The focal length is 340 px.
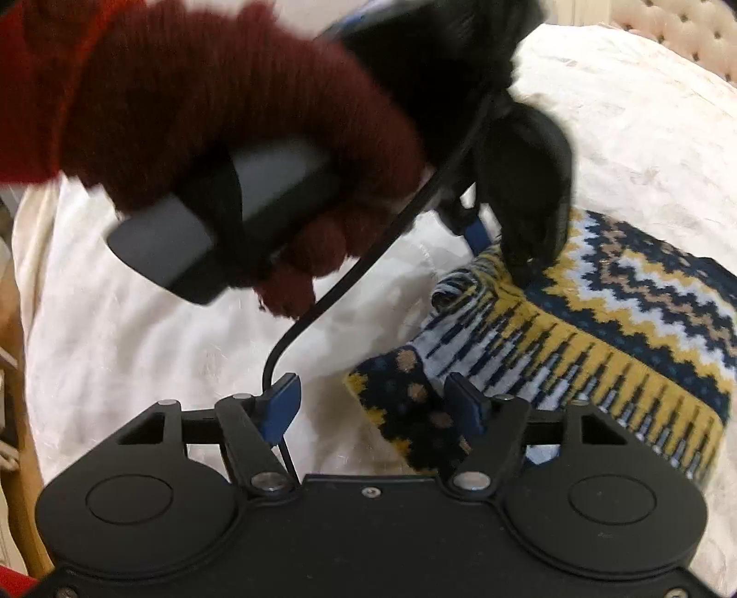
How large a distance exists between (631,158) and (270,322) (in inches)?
16.22

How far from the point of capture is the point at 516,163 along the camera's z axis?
0.112 m

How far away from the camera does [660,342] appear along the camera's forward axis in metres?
0.138

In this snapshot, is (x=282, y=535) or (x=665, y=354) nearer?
(x=282, y=535)

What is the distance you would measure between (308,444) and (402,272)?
120 millimetres

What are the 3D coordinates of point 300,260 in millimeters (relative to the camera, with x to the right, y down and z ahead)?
(-24, -15, 106)

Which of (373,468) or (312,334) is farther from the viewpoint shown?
(312,334)

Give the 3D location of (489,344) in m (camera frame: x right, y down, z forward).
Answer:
(0.058, 0.018, 0.166)

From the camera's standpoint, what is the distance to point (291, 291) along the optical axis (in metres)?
0.110

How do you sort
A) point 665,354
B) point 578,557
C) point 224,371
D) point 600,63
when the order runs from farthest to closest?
point 600,63 → point 224,371 → point 665,354 → point 578,557

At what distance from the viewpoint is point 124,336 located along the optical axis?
20.1 cm

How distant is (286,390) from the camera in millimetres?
116

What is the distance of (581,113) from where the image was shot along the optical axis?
13.45 inches

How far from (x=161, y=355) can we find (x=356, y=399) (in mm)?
136

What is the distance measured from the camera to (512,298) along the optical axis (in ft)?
0.578

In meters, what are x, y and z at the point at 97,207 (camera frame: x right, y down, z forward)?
(-0.321, -0.117, 0.285)

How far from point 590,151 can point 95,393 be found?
49.9 cm

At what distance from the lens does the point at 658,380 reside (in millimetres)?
126

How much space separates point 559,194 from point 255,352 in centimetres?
17.8

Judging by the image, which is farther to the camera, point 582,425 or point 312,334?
point 312,334

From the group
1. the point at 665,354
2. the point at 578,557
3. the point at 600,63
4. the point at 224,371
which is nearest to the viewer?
the point at 578,557

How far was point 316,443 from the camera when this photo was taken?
164mm

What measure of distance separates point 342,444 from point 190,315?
137 millimetres
